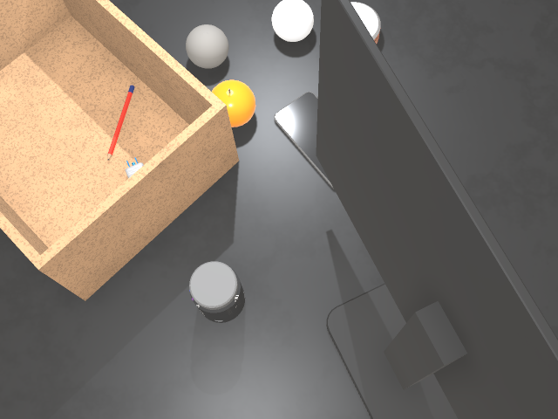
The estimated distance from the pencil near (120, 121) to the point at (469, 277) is 657 mm.
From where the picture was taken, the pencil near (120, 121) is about 1005 mm away.
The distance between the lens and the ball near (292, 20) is 998 mm.
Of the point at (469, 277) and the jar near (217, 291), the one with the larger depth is the jar near (217, 291).
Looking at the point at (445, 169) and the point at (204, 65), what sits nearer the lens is the point at (445, 169).
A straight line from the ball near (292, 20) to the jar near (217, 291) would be 443 mm long.
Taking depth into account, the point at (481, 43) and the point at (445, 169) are 650 mm apart.
